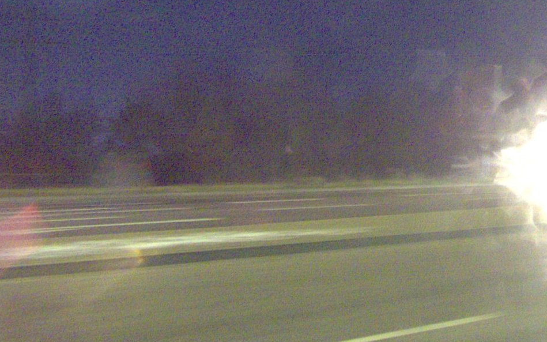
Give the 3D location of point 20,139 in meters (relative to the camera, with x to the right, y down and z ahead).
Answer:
(-23.00, -2.89, 58.47)

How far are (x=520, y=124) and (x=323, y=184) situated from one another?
20381 millimetres

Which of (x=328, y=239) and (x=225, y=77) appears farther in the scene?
(x=225, y=77)

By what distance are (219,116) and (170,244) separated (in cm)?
2419

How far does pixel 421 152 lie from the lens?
115ft

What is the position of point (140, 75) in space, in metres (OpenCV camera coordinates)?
(-8.04, -5.71, 37.49)

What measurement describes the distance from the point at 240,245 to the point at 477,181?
22.9 metres

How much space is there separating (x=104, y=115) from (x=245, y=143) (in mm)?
32018

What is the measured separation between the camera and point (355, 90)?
35933 millimetres

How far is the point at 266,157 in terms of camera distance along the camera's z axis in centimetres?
3220

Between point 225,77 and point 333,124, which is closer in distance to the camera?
point 333,124

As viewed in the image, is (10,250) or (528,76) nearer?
(10,250)

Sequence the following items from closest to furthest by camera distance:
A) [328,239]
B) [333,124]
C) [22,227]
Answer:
[328,239], [22,227], [333,124]

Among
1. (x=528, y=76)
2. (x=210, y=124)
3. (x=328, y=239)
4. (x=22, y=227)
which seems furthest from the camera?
(x=528, y=76)

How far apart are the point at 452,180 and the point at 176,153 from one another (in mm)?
18160

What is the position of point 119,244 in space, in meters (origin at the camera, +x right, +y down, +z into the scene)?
(-1.89, 0.89, 7.76)

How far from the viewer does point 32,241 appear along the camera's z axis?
803 cm

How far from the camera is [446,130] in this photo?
35904 millimetres

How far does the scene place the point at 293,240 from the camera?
803 centimetres

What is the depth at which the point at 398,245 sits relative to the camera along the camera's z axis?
8165mm

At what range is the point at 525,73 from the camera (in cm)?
4700

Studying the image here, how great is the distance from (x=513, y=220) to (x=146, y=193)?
628 inches

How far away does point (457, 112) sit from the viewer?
123ft
